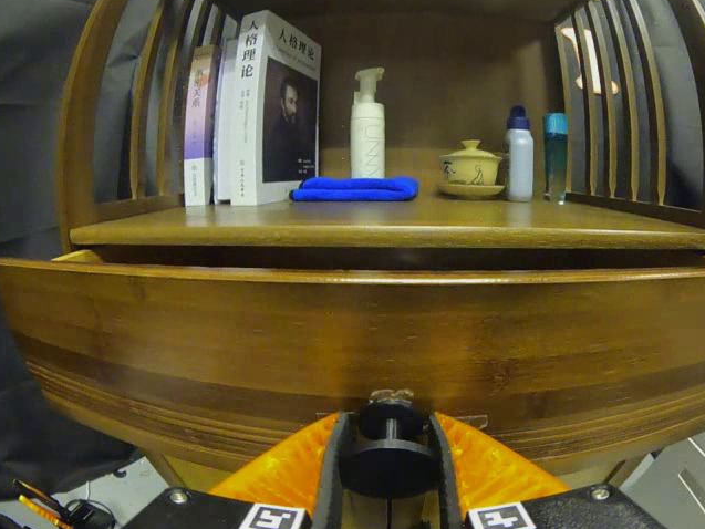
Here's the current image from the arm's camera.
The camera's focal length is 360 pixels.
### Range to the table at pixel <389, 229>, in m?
around 0.208m

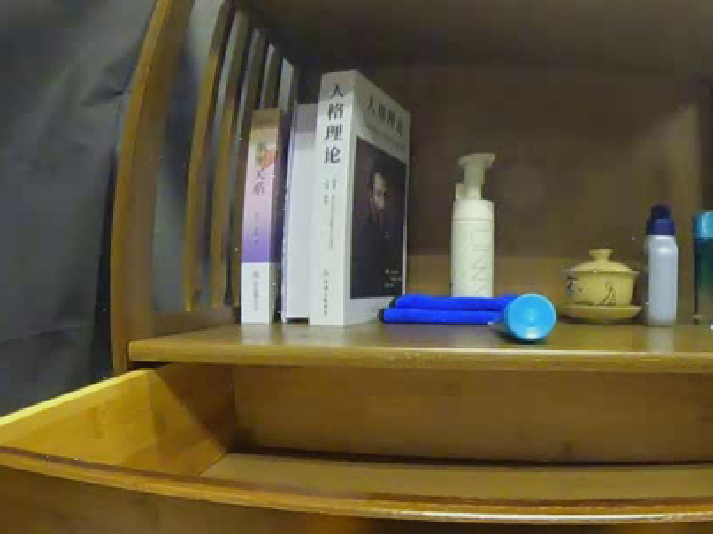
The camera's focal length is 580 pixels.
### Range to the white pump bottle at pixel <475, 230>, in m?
around 0.578m

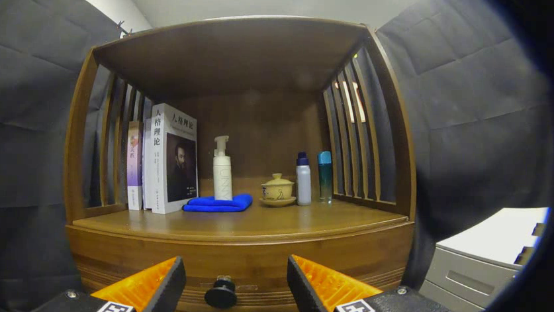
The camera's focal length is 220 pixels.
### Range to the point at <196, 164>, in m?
around 0.549m

